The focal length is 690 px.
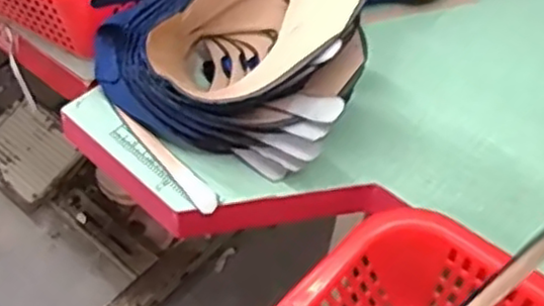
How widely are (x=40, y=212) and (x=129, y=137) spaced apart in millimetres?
842

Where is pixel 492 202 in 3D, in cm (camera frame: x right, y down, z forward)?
(16.8, 3.7, 58.0)

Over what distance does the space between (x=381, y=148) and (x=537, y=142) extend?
0.422ft

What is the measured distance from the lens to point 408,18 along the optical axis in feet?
2.34

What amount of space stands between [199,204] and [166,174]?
44 mm

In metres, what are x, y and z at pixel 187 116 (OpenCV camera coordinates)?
(-0.067, -0.029, 0.542)

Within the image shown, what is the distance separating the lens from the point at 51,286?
1287 mm

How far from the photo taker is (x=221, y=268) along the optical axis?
52.12 inches

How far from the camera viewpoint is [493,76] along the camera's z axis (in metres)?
0.67

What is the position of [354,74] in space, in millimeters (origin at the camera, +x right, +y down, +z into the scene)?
(58, -58, 517)

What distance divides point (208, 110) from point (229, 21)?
0.337 ft

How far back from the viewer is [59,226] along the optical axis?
1338mm

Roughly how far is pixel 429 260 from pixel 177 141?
21.5 centimetres

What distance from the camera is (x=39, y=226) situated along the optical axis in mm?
1340

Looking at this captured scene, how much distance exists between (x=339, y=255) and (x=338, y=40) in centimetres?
17.1

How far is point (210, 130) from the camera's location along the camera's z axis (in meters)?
0.55

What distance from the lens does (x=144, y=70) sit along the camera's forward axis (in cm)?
54.3

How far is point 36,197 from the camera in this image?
4.365ft
